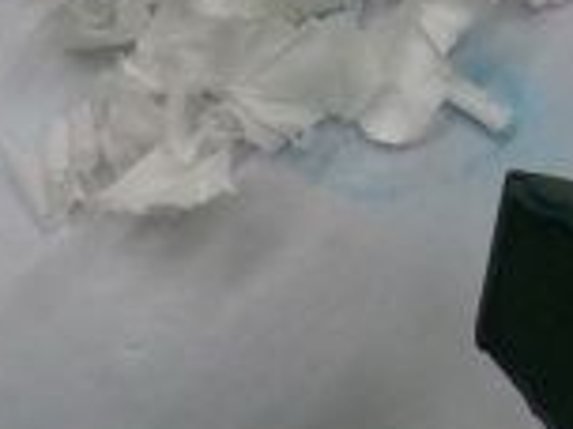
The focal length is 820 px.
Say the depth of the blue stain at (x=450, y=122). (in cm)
15.9 cm

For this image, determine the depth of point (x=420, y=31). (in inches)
6.6 in

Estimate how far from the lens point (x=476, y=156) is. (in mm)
155 mm

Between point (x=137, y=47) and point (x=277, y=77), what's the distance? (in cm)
3.0 cm

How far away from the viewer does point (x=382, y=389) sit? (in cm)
13.4 cm

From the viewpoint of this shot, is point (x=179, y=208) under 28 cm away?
yep

